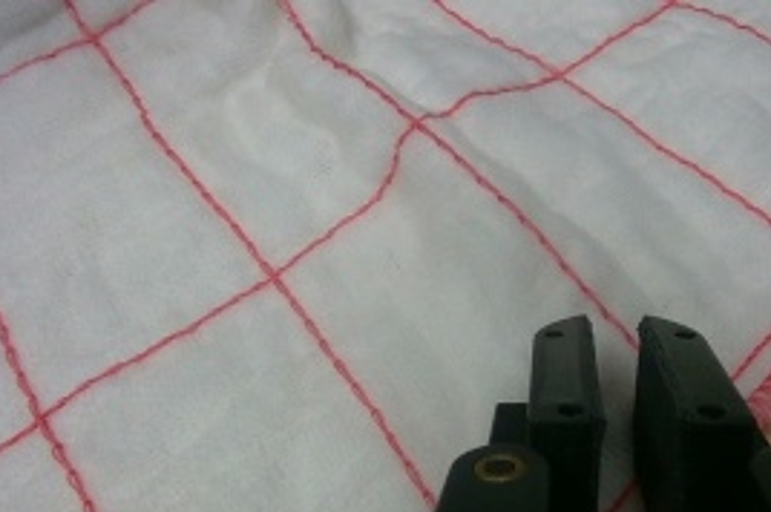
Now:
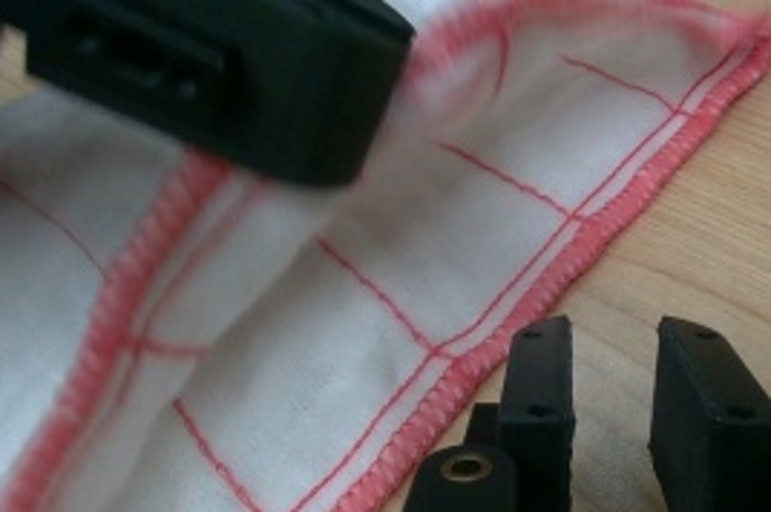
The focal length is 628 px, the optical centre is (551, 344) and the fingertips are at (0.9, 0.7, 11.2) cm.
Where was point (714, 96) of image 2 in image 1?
out of view
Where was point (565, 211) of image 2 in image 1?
out of view
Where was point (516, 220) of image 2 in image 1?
[770, 261]
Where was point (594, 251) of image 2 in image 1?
out of view
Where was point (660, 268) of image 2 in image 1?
out of view
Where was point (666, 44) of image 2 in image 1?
out of view
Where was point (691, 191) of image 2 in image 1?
out of view
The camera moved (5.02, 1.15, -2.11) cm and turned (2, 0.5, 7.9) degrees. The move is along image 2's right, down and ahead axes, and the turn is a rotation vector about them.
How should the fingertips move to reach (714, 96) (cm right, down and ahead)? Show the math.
Same point in image 1: out of view, so can't triangulate
Depth by eye ≈ 16.9 cm
Right of the camera = (x - centre x) · depth / focal length = (714 - 551) · 16.9 / 628 = 4.4 cm
Down from the camera = (y - centre y) · depth / focal length = (96 - 344) · 16.9 / 628 = -6.7 cm
Offset = (right, down, depth) - fingertips = (4.4, -6.7, 16.9) - (0.9, 0.7, 11.2) = (3.5, -7.4, 5.7) cm
Between the fingers? no
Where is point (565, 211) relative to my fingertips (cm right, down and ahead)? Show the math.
Same point in image 1: out of view, so can't triangulate
Depth by eye ≈ 15.2 cm
Right of the camera = (x - centre x) · depth / focal length = (565 - 551) · 15.2 / 628 = 0.3 cm
Down from the camera = (y - centre y) · depth / focal length = (211 - 344) · 15.2 / 628 = -3.2 cm
Offset = (right, down, depth) - fingertips = (0.3, -3.2, 15.2) - (0.9, 0.7, 11.2) = (-0.6, -3.9, 4.0) cm
Between the fingers? no
